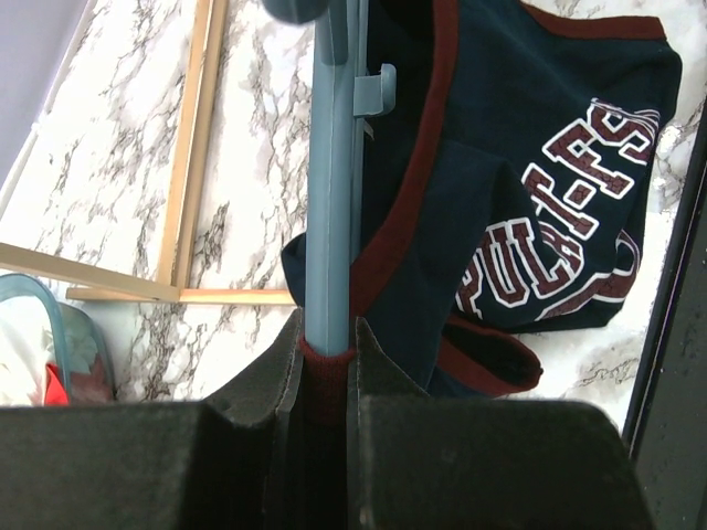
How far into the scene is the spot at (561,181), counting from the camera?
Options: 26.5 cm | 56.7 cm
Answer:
26.5 cm
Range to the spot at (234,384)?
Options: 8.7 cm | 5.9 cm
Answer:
8.7 cm
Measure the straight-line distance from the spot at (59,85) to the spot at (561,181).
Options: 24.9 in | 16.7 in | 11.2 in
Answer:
24.9 in
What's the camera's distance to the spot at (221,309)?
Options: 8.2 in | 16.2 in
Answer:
16.2 in
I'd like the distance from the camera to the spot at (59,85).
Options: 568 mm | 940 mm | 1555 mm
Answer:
568 mm
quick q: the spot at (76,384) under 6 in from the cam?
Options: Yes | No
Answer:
No
